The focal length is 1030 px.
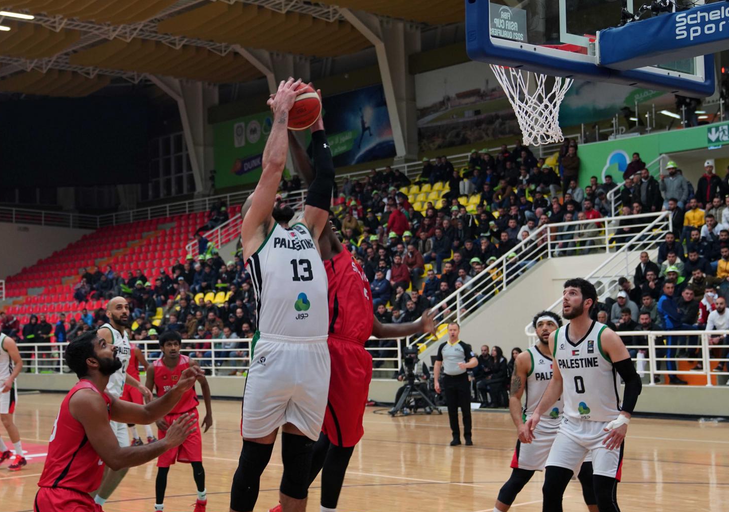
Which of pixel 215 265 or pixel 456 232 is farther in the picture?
pixel 215 265

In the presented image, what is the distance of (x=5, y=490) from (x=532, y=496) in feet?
18.5

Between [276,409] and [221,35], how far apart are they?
2514cm

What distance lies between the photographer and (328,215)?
5361 millimetres

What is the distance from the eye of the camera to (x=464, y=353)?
14.7m

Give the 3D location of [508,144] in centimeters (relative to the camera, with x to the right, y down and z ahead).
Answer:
(392, -304, 2838)

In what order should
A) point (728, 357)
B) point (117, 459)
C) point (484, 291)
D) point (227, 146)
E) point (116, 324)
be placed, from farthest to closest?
point (227, 146), point (484, 291), point (728, 357), point (116, 324), point (117, 459)

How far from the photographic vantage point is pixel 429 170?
27170 millimetres

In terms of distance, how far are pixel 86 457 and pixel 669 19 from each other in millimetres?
5583

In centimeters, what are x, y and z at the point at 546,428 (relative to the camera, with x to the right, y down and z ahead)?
(140, 132, 791)

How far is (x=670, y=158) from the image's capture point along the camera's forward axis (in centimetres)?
2179

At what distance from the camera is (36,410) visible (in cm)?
2193

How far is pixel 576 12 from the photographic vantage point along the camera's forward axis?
8.34m

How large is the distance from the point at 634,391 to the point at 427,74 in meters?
25.3

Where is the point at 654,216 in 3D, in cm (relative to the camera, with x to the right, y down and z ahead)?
(547, -74, 1971)

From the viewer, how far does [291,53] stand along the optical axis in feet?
104

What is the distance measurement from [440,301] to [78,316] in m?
14.6

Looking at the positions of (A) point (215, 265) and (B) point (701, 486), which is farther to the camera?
(A) point (215, 265)

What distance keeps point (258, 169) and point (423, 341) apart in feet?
53.2

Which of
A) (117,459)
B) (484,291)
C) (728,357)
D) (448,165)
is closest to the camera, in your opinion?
(117,459)

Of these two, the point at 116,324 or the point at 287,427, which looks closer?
the point at 287,427

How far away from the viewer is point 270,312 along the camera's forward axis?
5.01m

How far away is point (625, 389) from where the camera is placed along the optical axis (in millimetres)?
6335
